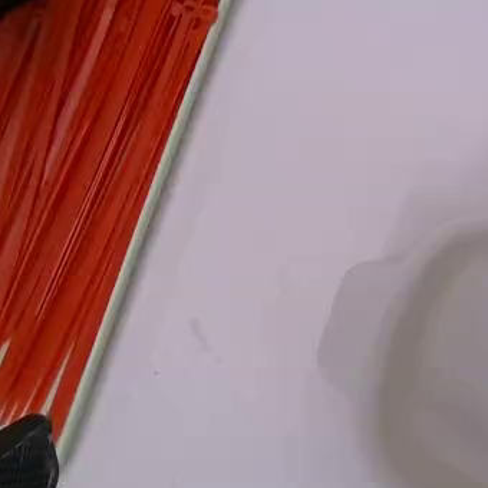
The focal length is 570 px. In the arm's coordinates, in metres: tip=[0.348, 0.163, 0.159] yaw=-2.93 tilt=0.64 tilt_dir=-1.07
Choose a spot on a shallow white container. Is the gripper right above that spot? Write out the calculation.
Shallow white container: at (358, 300)
Spot straight below the gripper: (408, 364)
Error right in the picture ≈ -0.018 m
Error up in the picture ≈ 0.029 m
Picture right, in the arm's axes = (cos(yaw), sin(yaw)) = (cos(-2.93), sin(-2.93)) = (-0.978, -0.210)
Picture up, in the arm's axes = (-sin(yaw), cos(yaw)) = (0.210, -0.978)
Move = error right × picture right + error up × picture up = -0.018 × (-0.978, -0.210) + 0.029 × (0.210, -0.978) = (0.024, -0.025) m
Goal = tip + move = (0.348, 0.163) + (0.024, -0.025) = (0.372, 0.138) m
Length of the move = √(0.024² + (-0.025)²) = 0.035 m
Lined up (within 0.02 m)? 0.035 ≥ 0.02, so no
